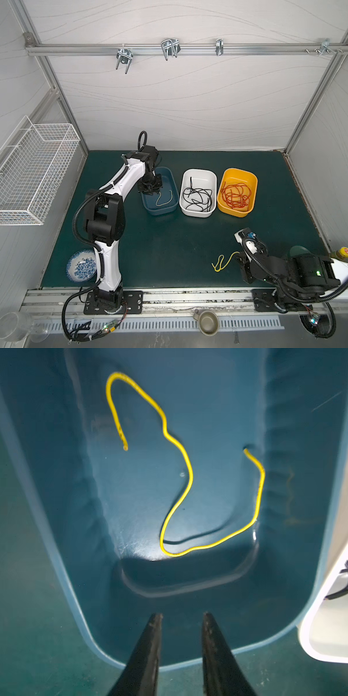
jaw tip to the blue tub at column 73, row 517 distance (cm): 9
